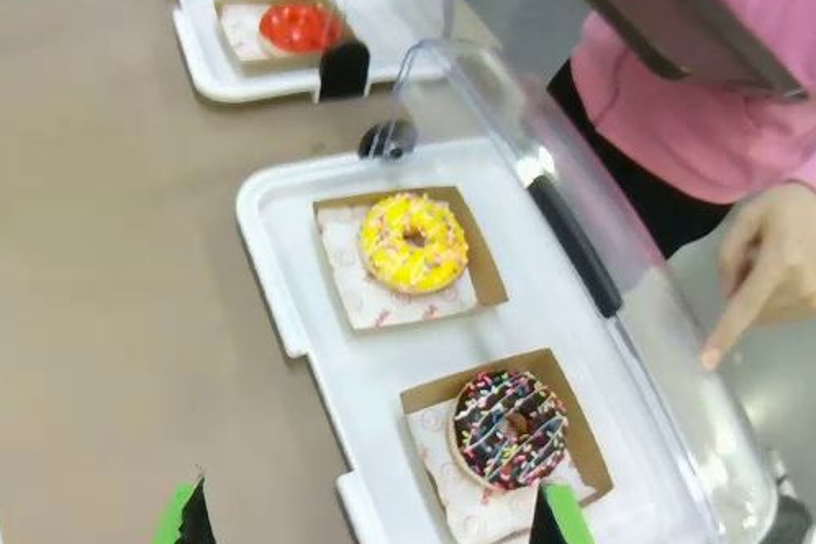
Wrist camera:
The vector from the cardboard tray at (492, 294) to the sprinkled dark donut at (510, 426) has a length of five inches.
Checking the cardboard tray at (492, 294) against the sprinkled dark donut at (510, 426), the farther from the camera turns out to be the cardboard tray.
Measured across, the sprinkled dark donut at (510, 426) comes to four inches.
